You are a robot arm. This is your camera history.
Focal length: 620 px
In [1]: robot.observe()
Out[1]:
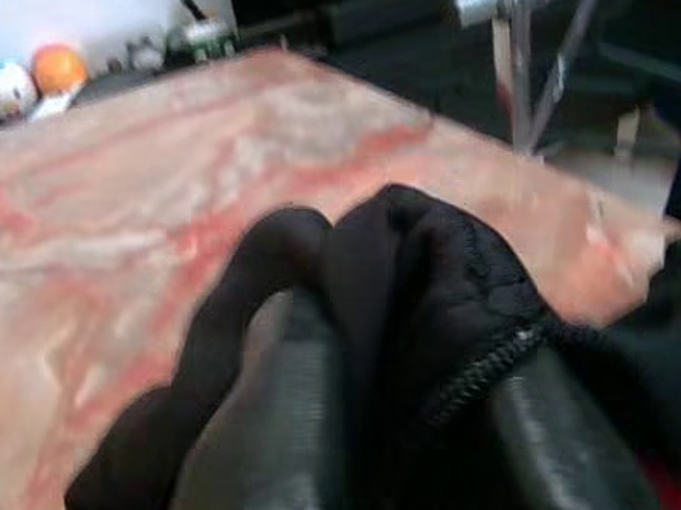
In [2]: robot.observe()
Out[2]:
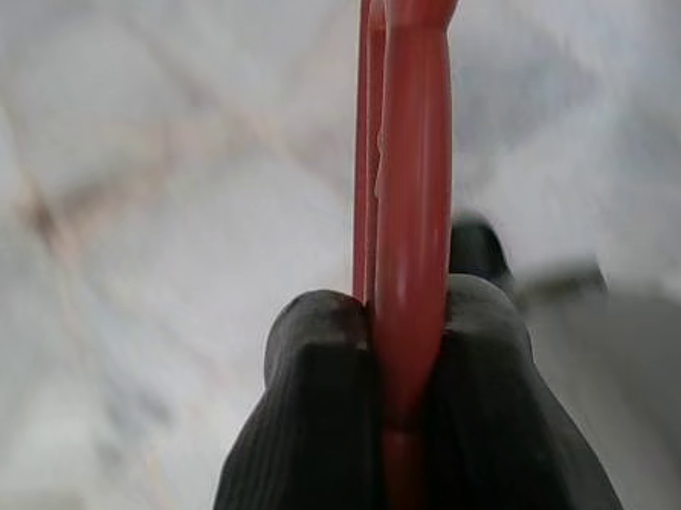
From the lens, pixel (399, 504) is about 0.07 meters away.
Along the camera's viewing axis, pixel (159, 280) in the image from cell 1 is 0.38 meters out.
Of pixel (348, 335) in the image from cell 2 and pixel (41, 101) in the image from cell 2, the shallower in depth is pixel (348, 335) in the image from cell 2.
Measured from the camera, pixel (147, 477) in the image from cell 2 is 0.66 meters away.
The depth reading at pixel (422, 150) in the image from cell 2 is 0.07 meters.
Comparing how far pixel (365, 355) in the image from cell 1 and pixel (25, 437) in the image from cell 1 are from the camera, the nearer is pixel (365, 355) in the image from cell 1.
